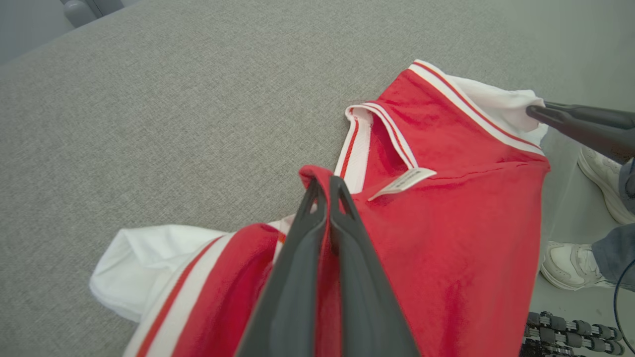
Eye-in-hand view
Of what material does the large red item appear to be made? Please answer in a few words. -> Soft woven or knitted fabric
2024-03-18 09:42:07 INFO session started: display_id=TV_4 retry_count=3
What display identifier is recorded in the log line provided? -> The recorded display identifier is TV_4.
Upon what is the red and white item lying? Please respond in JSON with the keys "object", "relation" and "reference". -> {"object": "red and white item", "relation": "on", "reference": "grey textured surface"}
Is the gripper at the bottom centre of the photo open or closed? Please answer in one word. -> Closed
What's the as-the-crow-flies distance from the spot at pixel x=262, y=125 to the red garment at x=446, y=223? No need to be exact. -> About 146 millimeters apart.
